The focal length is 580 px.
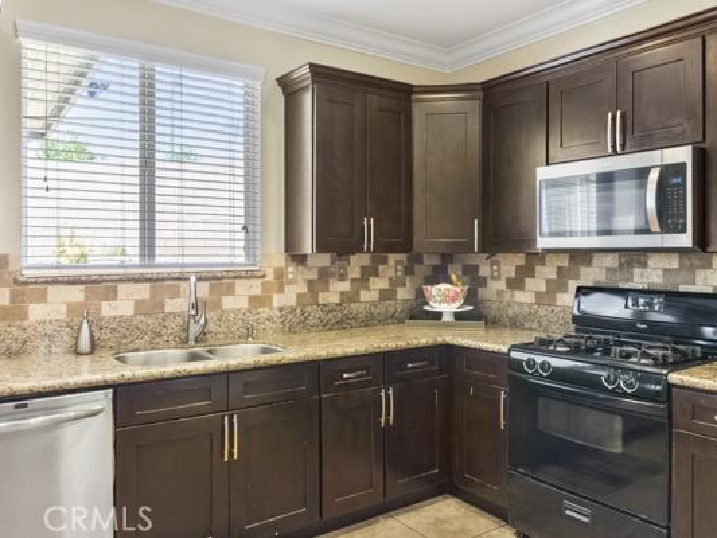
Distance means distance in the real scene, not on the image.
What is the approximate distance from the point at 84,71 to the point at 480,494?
114 inches

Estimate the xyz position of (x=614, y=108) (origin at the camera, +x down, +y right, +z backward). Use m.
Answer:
(-0.76, 1.21, -2.76)

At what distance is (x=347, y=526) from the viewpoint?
115 inches

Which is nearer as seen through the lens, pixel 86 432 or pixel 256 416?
pixel 86 432

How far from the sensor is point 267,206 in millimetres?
3293

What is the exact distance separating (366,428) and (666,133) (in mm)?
1935

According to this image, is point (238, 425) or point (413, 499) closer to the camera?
point (238, 425)

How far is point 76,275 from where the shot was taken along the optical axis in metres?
2.72

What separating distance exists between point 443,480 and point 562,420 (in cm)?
92

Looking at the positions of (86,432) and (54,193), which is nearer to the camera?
(86,432)

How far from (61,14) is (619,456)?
10.3ft

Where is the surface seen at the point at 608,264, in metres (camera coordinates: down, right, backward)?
(-0.03, 1.34, -3.12)

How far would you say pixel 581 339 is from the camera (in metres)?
2.78

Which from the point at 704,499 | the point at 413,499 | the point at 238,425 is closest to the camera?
the point at 704,499

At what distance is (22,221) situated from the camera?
2.61m

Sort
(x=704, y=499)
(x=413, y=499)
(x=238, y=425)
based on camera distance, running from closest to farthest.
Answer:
(x=704, y=499), (x=238, y=425), (x=413, y=499)

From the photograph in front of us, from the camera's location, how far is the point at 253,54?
128 inches

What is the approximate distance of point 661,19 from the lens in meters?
2.95

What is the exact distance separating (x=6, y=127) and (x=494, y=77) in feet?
8.92

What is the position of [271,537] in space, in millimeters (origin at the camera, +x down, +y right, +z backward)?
(1206, -393, -2608)

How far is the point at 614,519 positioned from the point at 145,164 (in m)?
2.69

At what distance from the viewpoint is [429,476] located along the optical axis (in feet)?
10.3

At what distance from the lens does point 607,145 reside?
2.77m
